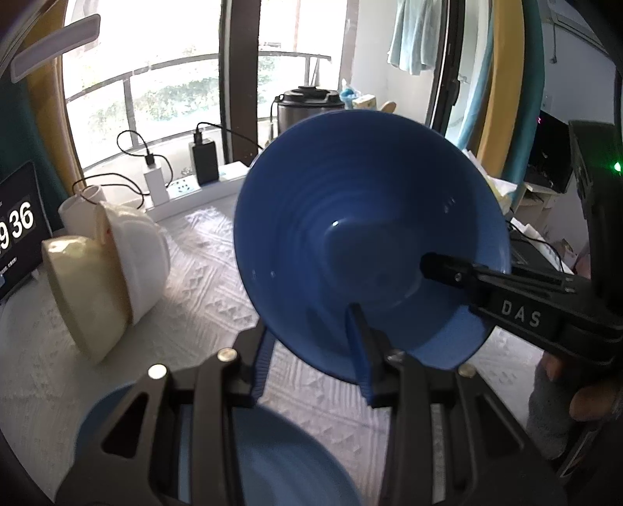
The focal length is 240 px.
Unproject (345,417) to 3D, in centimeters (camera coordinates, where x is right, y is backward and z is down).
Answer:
(2.7, -14.5, 12.5)

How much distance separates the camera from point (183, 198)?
31.9 centimetres

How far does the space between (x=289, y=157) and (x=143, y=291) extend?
0.152 metres

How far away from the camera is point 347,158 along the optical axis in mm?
163

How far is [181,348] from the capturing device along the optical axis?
0.176 metres

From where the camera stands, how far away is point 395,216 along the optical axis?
0.603ft

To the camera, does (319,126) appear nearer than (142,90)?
Yes

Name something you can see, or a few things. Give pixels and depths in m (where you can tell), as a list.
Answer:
- white bowl (140,249): 0.155 m
- clock screen (20,230)
- large dark blue ribbed bowl (351,218): 0.187 m
- cream bowl (86,296)

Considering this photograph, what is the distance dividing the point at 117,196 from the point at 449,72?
1.136 meters

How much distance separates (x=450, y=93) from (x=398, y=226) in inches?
37.30

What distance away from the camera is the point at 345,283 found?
17.4 cm

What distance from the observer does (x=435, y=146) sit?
0.142m

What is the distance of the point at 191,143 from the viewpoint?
0.308 metres

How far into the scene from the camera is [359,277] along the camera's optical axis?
177 mm

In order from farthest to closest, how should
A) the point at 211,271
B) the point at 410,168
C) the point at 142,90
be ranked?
the point at 142,90, the point at 211,271, the point at 410,168

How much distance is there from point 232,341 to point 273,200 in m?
0.128

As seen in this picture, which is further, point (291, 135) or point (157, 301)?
point (157, 301)

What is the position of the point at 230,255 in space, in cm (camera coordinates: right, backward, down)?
(-9.2, -26.7, 0.6)
